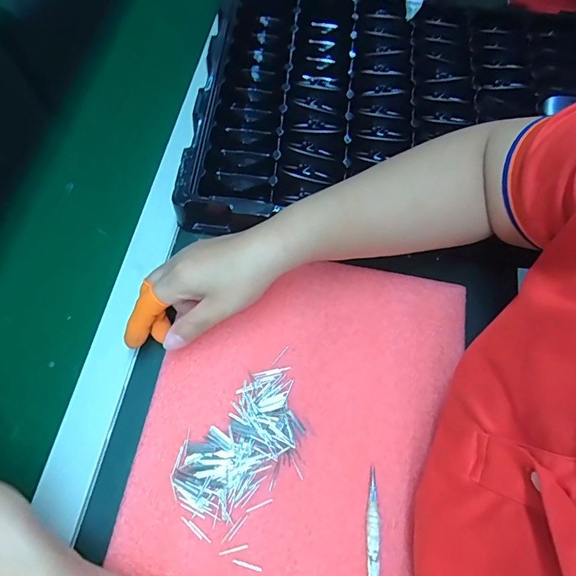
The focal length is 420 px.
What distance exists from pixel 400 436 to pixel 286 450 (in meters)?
0.10

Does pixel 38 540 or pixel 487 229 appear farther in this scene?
pixel 487 229

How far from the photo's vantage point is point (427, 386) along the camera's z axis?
367 mm

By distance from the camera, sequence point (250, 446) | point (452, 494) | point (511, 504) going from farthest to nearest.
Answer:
point (250, 446), point (452, 494), point (511, 504)

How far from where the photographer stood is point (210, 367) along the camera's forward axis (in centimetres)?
36.8

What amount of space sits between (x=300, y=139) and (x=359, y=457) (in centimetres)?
31.7

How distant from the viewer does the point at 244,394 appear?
0.36 metres

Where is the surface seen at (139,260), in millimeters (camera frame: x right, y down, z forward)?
(-145, -28, 412)

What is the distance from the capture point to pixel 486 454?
251 mm

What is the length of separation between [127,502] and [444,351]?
293 mm

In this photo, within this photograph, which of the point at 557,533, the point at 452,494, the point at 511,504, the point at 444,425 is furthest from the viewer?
the point at 444,425

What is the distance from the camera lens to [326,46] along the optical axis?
0.54 meters

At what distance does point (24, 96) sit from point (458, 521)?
96.6 centimetres

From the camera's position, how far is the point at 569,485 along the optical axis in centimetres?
20.7

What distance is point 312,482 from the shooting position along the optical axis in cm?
33.5

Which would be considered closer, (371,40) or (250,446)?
(250,446)

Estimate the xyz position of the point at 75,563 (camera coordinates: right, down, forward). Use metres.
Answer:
(-0.139, 0.181, 0.282)

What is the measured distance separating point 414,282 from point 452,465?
0.590 ft

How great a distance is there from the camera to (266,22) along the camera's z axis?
1.703ft

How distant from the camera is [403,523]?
327 millimetres

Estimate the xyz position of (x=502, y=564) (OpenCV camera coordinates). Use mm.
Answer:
(112, 144, 217)

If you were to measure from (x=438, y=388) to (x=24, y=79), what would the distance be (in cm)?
91.3

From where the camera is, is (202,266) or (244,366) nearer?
(202,266)
